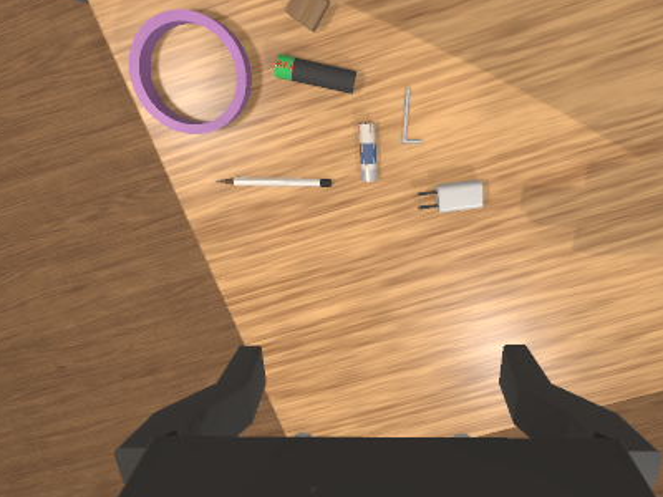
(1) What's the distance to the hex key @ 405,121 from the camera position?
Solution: 416 mm
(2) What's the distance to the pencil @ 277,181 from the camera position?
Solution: 435 mm
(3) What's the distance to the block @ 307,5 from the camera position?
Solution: 374 mm
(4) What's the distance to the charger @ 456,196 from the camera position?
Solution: 422 mm
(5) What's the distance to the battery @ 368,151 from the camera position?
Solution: 415 mm
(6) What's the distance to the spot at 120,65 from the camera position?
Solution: 413 mm
